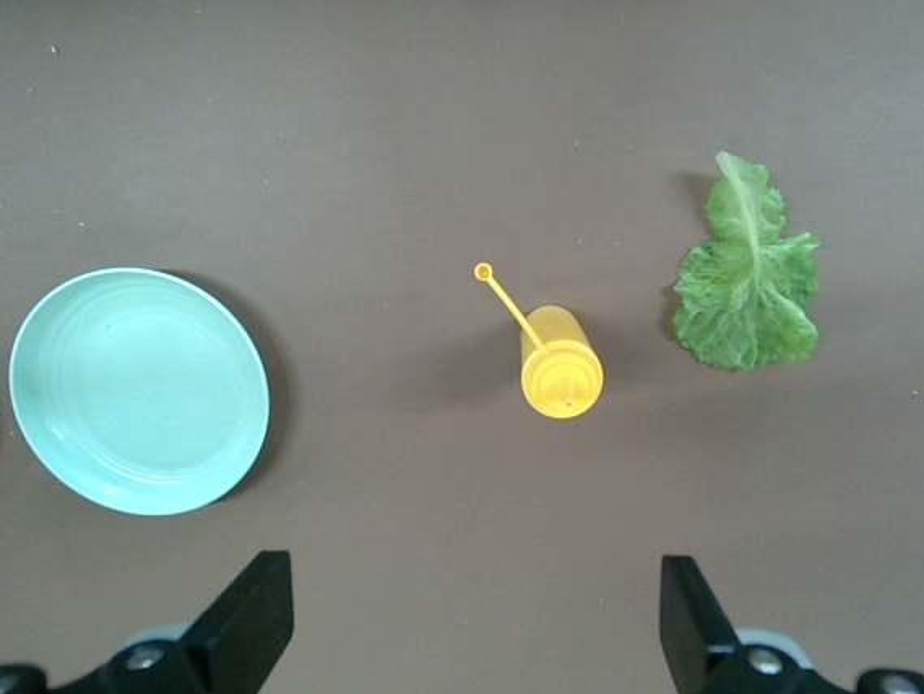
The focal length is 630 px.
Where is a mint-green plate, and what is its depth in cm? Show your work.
Pixel: (142, 402)
Edge pixels: (19, 331), (259, 451)
Span in the image = √((259 - 19)² + (451 - 331)²) = 268 px
Physical span ≈ 20.1 cm
Distance from the camera = focal length × physical span / span in the image = 630 × 20.1 / 268 = 47.2 cm
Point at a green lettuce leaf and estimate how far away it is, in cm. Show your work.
Pixel: (744, 288)
Edge pixels: (745, 369), (748, 161)
Span in the image = √((748 - 745)² + (369 - 161)²) = 208 px
Physical span ≈ 15.9 cm
Distance from the camera = focal length × physical span / span in the image = 630 × 15.9 / 208 = 48.2 cm
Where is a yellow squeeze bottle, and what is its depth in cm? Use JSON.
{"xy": [561, 369], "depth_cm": 35.6}
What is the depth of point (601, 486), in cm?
52.6
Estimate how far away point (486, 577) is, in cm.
54.3
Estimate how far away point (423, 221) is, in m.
0.482
